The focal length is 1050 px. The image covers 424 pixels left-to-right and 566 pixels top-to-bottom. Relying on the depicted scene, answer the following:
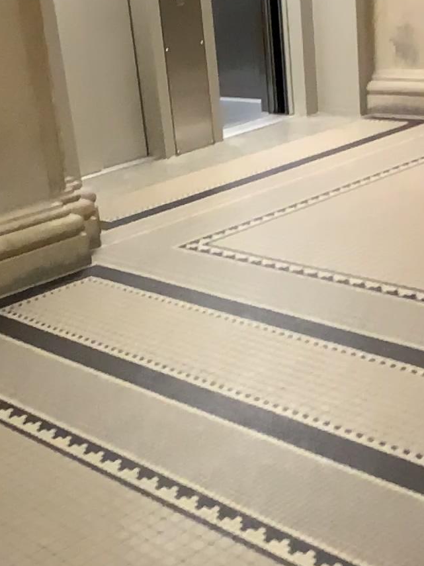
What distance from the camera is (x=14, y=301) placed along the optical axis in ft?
13.7

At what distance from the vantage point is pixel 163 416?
3086 millimetres

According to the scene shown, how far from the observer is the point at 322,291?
3928mm

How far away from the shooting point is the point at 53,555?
245cm

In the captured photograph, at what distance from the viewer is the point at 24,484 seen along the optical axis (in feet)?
9.13

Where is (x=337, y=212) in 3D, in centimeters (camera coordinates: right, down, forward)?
(58, -33, 489)

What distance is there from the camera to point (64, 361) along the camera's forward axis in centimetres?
355

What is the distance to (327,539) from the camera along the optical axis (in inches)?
93.6

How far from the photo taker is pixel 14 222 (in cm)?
443

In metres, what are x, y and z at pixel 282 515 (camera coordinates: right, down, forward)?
(0.17, 0.56, 2.50)

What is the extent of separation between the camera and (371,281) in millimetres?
3972

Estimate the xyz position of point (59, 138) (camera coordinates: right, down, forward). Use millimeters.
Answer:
(-660, -625, 4568)
